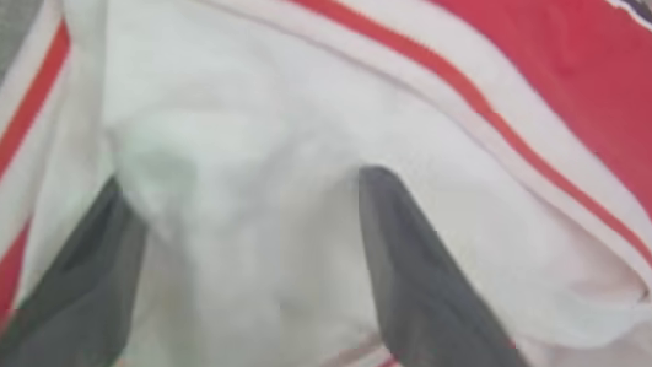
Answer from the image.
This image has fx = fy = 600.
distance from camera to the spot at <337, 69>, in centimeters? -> 12.1 centimeters
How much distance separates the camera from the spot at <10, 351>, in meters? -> 0.067 meters
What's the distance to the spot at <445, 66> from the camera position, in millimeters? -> 130 millimeters
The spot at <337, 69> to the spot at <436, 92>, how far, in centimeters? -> 2.3 centimeters
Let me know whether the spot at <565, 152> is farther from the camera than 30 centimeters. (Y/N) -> N
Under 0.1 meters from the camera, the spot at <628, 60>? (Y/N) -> N
